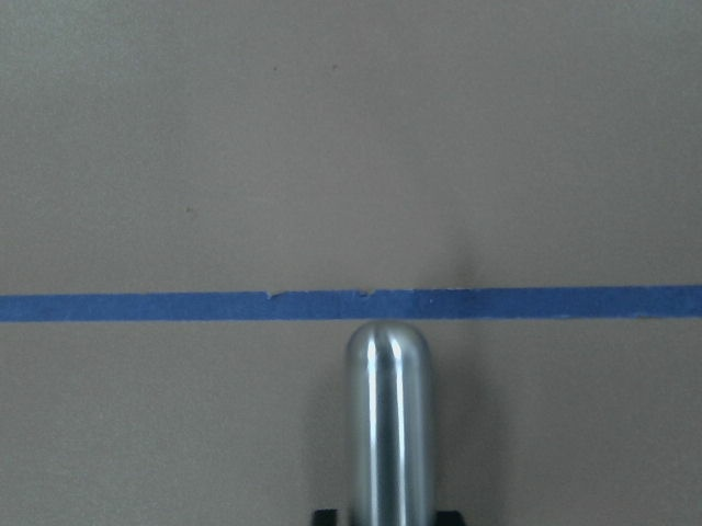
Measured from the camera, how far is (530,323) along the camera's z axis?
0.16 m

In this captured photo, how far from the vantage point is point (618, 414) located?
0.15m

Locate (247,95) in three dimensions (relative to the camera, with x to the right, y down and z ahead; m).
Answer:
(-0.036, -0.059, 0.178)

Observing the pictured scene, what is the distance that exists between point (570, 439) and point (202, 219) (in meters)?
0.14

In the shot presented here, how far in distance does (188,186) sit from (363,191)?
2.45 inches

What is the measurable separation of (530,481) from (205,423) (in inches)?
4.22

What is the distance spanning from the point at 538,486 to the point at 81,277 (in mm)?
169

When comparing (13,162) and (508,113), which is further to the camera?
(13,162)

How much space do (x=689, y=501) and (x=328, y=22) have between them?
190 mm

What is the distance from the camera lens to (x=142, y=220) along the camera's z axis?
18.1 cm

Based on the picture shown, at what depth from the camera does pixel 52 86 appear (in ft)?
0.62

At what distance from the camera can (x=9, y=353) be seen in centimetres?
18.6

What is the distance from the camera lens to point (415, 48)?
0.17 m

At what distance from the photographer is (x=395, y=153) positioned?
17.0cm

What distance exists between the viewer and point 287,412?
0.559 ft

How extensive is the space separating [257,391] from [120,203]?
8.3 centimetres

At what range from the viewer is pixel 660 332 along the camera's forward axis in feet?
0.51

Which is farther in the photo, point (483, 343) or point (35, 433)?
point (35, 433)

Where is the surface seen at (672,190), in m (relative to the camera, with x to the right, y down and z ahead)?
(0.099, -0.023, 0.156)

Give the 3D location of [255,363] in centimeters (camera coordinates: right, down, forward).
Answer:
(-3.3, 3.3, 17.3)
